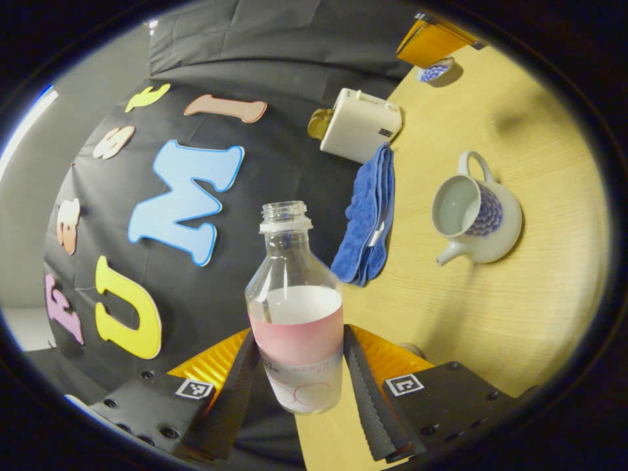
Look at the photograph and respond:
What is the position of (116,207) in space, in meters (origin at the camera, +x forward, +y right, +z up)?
(0.454, -0.649, 0.110)

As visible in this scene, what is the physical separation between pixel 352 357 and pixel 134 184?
0.757 meters

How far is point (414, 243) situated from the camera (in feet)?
1.141

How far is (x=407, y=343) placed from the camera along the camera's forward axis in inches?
9.99

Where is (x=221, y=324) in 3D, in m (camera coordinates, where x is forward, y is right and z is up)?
(0.470, -0.240, -0.268)

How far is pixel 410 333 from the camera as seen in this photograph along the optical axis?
10.43 inches

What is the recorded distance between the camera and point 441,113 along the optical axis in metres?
0.299

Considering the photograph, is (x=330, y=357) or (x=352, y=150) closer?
(x=330, y=357)

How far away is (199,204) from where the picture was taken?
49.3cm

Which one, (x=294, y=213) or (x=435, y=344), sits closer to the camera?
(x=294, y=213)

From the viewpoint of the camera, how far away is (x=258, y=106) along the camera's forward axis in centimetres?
58.1

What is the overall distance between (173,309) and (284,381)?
0.520 m

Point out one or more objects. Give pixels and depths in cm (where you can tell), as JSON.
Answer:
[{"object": "open bottle", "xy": [297, 307], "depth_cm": 10.3}, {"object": "lidless teapot", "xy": [474, 220]}]

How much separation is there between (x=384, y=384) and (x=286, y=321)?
0.206 ft

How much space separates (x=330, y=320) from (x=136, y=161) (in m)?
0.798

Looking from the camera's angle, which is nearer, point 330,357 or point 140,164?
point 330,357

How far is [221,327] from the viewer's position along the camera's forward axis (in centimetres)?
46.9

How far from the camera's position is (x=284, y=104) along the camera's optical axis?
0.599 meters
